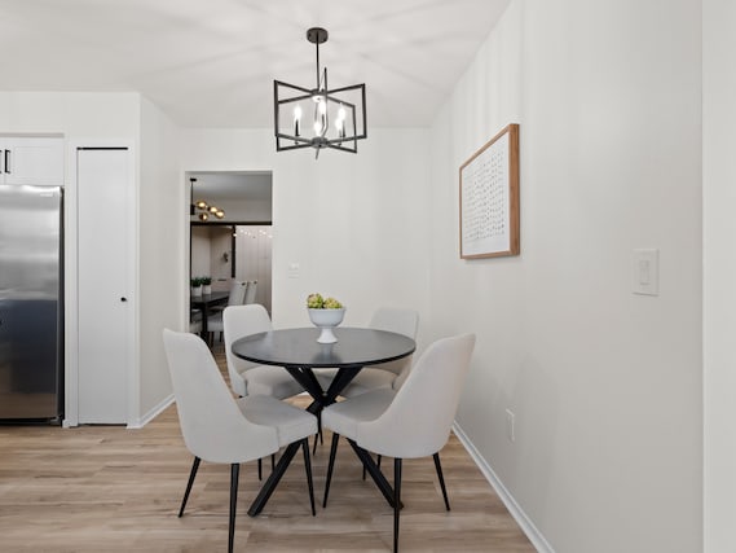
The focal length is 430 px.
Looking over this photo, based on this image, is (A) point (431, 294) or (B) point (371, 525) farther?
(A) point (431, 294)

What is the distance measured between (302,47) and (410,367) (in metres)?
2.10

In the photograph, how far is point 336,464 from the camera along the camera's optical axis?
8.21 ft

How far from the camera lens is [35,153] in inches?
120

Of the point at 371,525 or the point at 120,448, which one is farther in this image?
the point at 120,448

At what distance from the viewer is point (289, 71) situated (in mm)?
2799

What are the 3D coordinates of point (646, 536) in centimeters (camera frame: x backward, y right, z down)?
(-120, 75, 71)

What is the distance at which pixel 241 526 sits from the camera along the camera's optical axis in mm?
1870

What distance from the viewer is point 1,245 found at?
9.55 feet

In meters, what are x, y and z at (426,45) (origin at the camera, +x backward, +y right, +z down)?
(-2.50, 0.33, -1.33)

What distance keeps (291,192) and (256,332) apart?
1.50 meters

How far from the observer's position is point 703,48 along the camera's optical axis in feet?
3.30

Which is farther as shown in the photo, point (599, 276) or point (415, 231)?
point (415, 231)

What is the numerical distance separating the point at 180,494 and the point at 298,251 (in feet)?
7.31

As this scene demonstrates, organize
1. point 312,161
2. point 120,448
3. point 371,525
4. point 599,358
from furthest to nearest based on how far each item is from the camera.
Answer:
1. point 312,161
2. point 120,448
3. point 371,525
4. point 599,358

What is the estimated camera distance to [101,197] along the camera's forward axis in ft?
9.90

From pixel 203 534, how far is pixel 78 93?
3.05 m

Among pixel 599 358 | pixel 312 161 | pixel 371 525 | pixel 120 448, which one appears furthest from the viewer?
pixel 312 161

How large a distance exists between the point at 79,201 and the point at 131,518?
2.21 m

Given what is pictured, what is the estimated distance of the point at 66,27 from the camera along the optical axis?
2.26 m

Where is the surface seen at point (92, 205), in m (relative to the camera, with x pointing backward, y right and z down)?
(-3.01, -1.99, -0.51)

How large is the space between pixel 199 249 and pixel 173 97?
5646mm

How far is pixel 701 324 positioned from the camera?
3.33 ft
